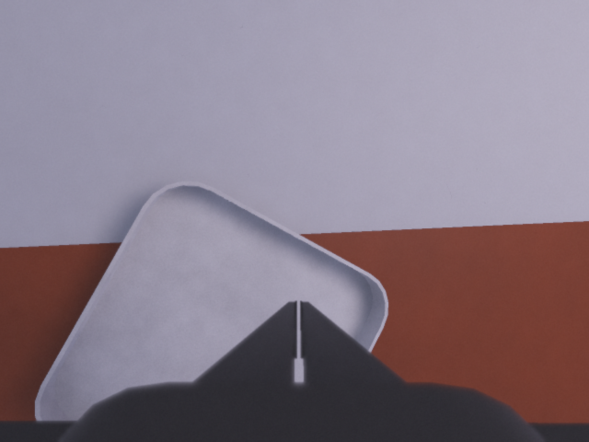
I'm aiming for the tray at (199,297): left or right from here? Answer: In the photo, the tray at (199,297) is found to the left of the gripper.
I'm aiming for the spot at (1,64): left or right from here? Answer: In the photo, the spot at (1,64) is found to the left of the gripper.
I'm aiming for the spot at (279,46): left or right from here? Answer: In the photo, the spot at (279,46) is found to the left of the gripper.
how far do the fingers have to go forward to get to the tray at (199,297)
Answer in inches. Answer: The along-axis distance from the fingertips to the tray at (199,297) works out to 2.8 in.
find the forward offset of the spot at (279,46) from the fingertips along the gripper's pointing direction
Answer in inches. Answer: The forward offset of the spot at (279,46) from the gripper's fingertips along the gripper's pointing direction is 4.0 in.
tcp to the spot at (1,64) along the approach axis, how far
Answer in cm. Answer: The forward offset of the spot at (1,64) from the gripper's fingertips along the gripper's pointing direction is 6.1 cm.
